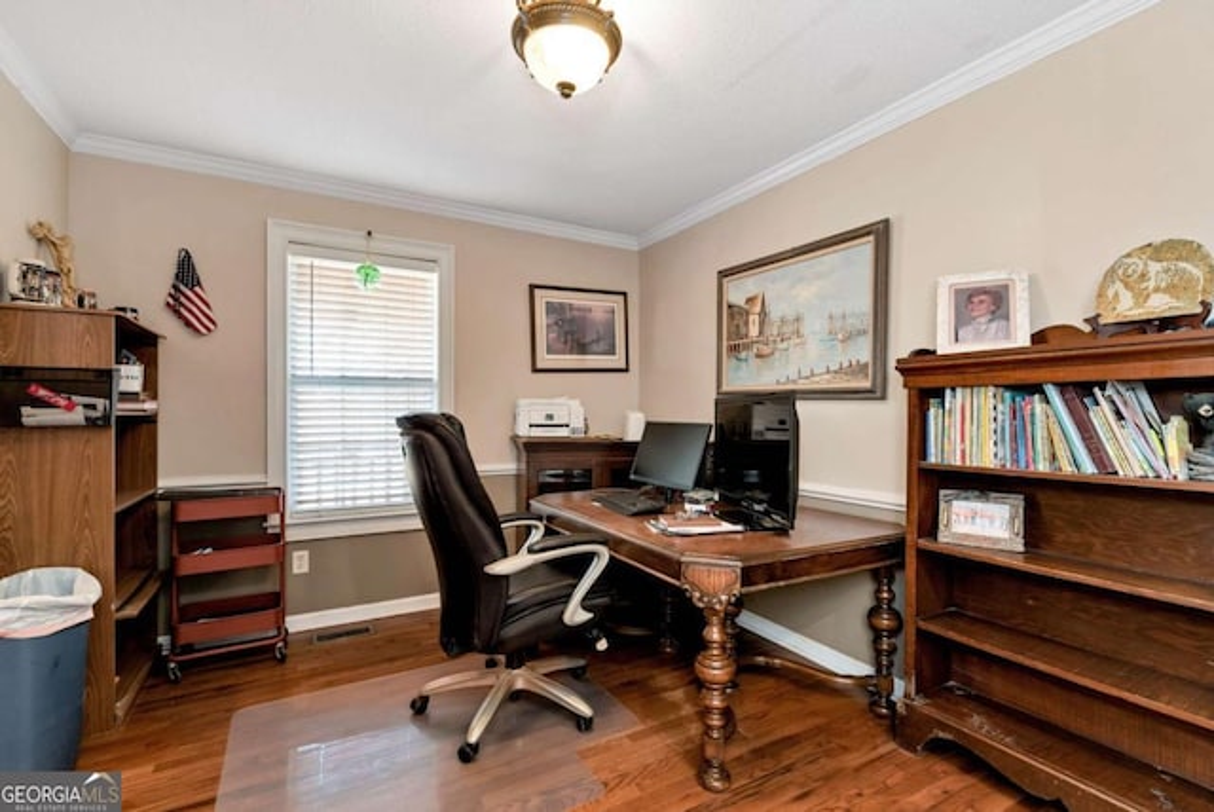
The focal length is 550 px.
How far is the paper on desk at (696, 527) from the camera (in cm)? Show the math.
Edge pixels: (647, 525), (743, 526)
True size ≈ 36.4 cm
Size in the image = sqrt((743 - 647)^2 + (526 - 525)^2) = 96 px
Depth = focal length * true size / size in the image = 550 * 36.4 / 96 = 208.5 cm
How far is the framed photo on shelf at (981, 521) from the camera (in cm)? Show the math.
Edge pixels: (937, 517), (1024, 524)
True size ≈ 29.8 cm
Size in the image = sqrt((1024 - 937)^2 + (524 - 517)^2) = 87 px
Depth = focal length * true size / size in the image = 550 * 29.8 / 87 = 188.4 cm
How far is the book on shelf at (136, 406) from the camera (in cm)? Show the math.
Edge pixels: (114, 406), (158, 406)
True size ≈ 18.8 cm
Size in the image = 158 - 114 = 44 px
Depth = focal length * true size / size in the image = 550 * 18.8 / 44 = 235.0 cm
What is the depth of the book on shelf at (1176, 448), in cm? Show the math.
Edge pixels: (1173, 415), (1184, 480)
True size ≈ 17.4 cm
Size in the image = sqrt((1184 - 1173)^2 + (480 - 415)^2) = 66 px
Depth = focal length * true size / size in the image = 550 * 17.4 / 66 = 145.0 cm
